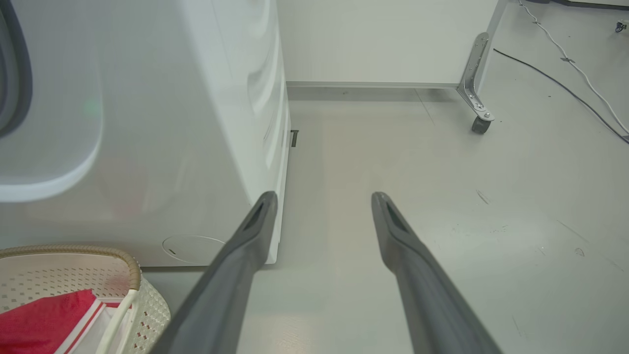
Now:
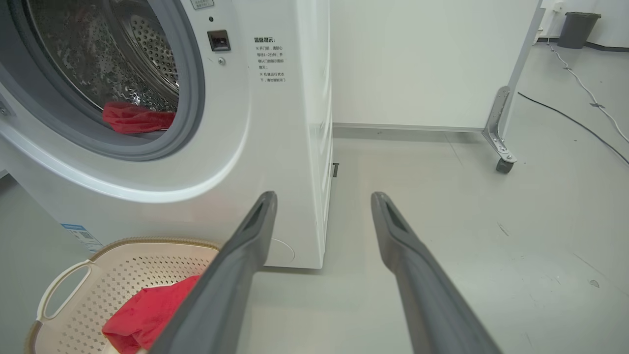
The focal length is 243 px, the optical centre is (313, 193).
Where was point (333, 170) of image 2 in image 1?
[291, 139]
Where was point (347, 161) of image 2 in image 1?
[307, 127]
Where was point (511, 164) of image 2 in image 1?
[488, 123]
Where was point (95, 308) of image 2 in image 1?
out of view
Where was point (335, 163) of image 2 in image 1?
[293, 130]
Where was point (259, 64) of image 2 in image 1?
out of view
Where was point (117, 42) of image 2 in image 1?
out of view
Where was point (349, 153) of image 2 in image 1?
[309, 118]
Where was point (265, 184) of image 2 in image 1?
[164, 161]
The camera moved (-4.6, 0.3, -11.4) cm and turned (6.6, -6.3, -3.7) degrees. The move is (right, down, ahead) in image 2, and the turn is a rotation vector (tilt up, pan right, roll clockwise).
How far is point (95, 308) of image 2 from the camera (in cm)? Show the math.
Match in image 1: out of view, so can't triangulate
Depth by eye ≈ 42.2 cm
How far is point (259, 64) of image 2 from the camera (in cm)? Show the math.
Match in image 1: out of view, so can't triangulate
Depth by eye ≈ 25.8 cm
